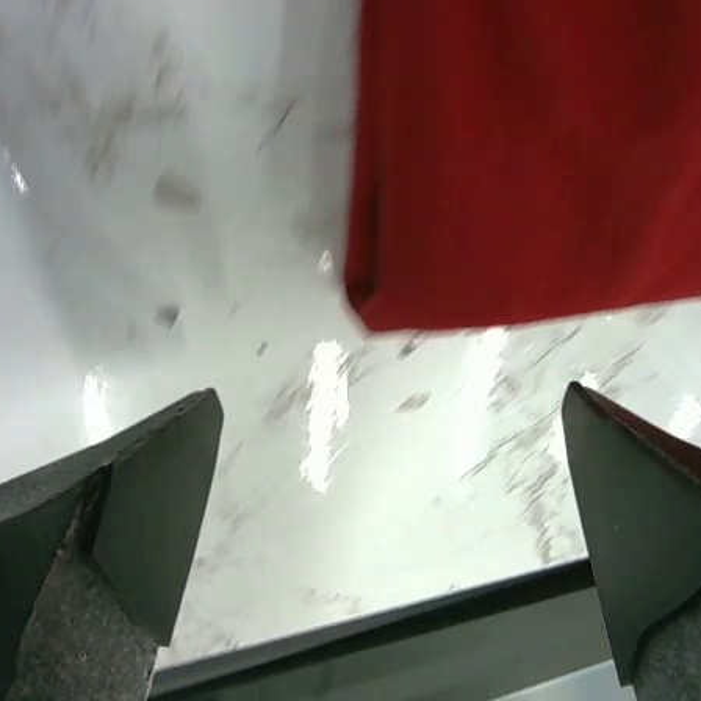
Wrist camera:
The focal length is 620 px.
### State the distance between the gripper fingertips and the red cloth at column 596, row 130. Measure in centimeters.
7.9 cm from the fingertips.

